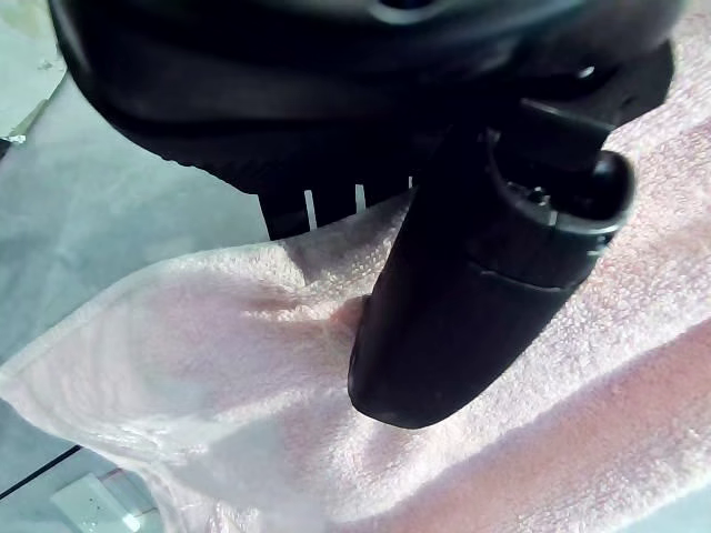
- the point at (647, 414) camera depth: 11.8 centimeters
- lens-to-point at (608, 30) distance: 3.9 centimeters
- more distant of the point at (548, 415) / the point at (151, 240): The point at (151, 240)
